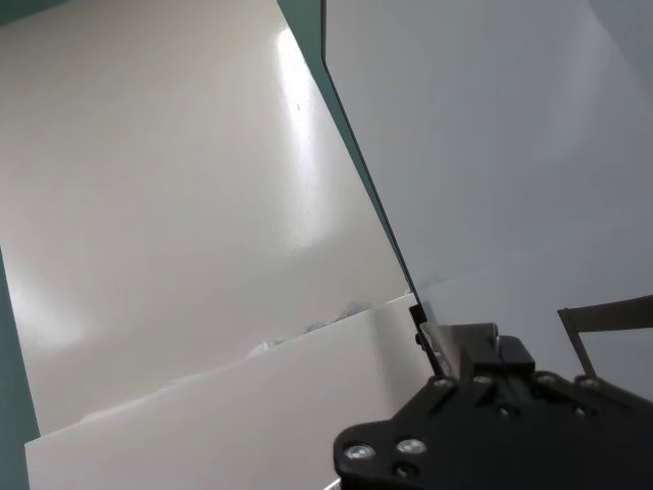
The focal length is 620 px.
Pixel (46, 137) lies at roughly one hundred forty-four centimetres from the camera.
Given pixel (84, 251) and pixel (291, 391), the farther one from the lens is pixel (84, 251).
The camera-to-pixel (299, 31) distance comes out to one hundred forty-six centimetres.
